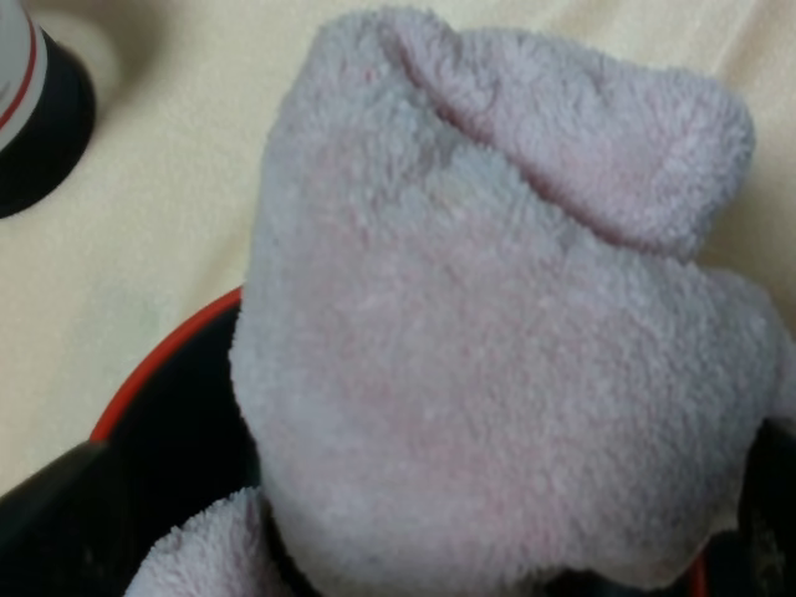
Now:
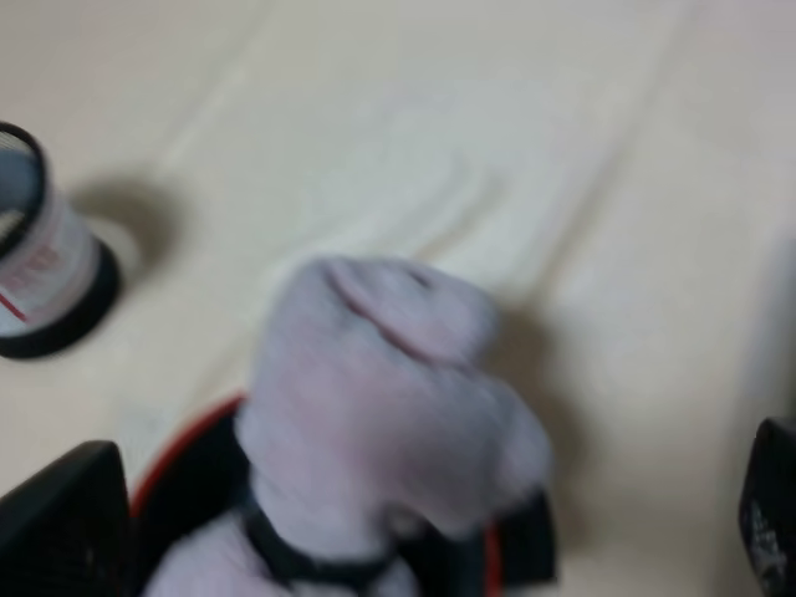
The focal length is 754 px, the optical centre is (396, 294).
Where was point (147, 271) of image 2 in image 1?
[128, 91]
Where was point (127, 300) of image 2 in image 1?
[103, 134]
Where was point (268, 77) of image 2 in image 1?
out of view
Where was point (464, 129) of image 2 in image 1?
out of view
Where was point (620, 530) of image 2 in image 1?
out of view
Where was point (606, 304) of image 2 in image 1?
out of view
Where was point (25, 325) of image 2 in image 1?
out of view
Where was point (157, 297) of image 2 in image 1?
[144, 129]
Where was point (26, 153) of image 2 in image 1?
out of view
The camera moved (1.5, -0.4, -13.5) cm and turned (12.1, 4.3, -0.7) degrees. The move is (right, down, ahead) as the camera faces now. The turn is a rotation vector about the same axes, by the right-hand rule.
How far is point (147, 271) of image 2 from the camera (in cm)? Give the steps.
Same point in image 1: (128, 91)
Lens distortion: small
Corrected for the turn = (128, 91) rotated by (-12.1, -4.3, 0.7) degrees = (74, 248)
Disparity in x = 74 − 147 = -73 px
Pixels from centre = 74 − 396 = -322 px
Depth = (focal length × move right − pixels from centre × move ahead) / disparity = (754 × 1.5 − (-322) × (-13.5)) / (-73) = (1131 − 4347) / (-73) = -3216 / (-73) = 44.1 cm
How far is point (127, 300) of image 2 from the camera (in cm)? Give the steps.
Same point in image 1: (103, 134)
Lens distortion: small
Corrected for the turn = (103, 134) rotated by (-12.1, -4.3, 0.7) degrees = (44, 289)
Disparity in x = 44 − 127 = -83 px
Pixels from centre = 44 − 396 = -352 px
Depth = (focal length × move right − pixels from centre × move ahead) / disparity = (754 × 1.5 − (-352) × (-13.5)) / (-83) = (1131 − 4752) / (-83) = -3621 / (-83) = 43.6 cm
